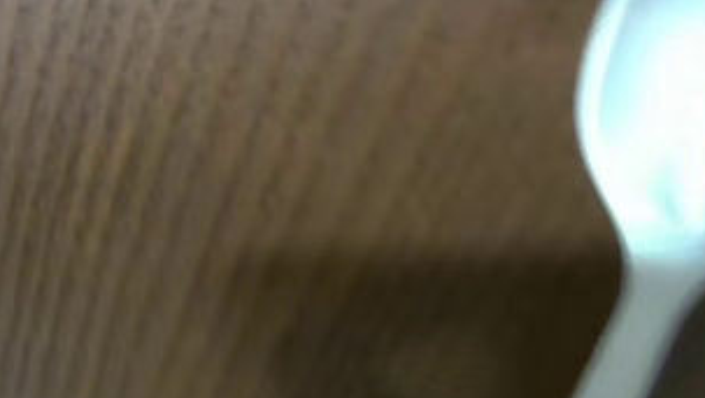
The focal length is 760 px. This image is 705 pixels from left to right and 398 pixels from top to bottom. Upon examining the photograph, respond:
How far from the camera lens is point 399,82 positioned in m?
0.09

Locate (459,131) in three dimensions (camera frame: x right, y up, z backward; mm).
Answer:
(13, 8, -90)

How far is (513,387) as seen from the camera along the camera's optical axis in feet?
0.37

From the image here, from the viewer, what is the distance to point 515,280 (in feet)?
0.33

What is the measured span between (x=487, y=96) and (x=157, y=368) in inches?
2.51

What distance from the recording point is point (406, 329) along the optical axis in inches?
4.23

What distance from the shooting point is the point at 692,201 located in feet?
0.28

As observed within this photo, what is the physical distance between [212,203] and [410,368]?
0.04 meters

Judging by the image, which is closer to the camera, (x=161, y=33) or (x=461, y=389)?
(x=161, y=33)

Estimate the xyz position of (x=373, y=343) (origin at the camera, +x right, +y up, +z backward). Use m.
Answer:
(0.003, -0.021, -0.109)

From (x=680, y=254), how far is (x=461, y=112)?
0.03 metres

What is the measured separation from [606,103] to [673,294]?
32 millimetres

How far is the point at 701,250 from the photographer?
0.09 m

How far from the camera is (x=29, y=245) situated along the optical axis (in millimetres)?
105

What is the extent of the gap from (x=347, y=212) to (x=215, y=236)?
1.8cm

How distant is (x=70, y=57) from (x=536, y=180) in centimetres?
5.6

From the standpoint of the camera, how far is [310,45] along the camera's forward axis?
8.6 centimetres

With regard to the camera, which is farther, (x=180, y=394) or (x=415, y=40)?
(x=180, y=394)

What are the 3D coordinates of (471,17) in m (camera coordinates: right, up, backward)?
(0.013, 0.020, -0.082)

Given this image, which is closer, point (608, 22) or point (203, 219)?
point (608, 22)

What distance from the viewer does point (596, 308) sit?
102 millimetres
